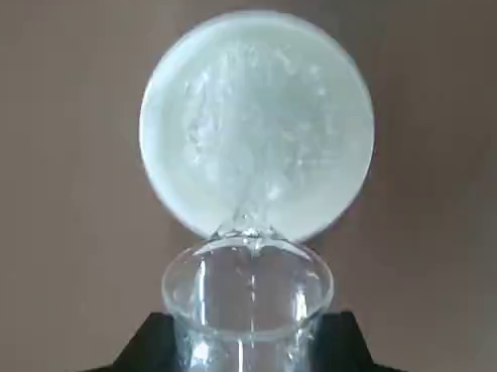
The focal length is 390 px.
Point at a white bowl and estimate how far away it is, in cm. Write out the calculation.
Pixel: (257, 90)
Opposite edges: (140, 118), (373, 130)
Span in pixels = √((373 - 140)² + (130 - 118)²) = 233 px
True span ≈ 11.8 cm
Distance from the camera = focal length × true span / span in pixels = 390 × 11.8 / 233 = 19.8 cm
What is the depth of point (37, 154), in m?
0.238
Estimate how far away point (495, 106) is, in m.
0.241
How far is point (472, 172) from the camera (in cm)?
25.4
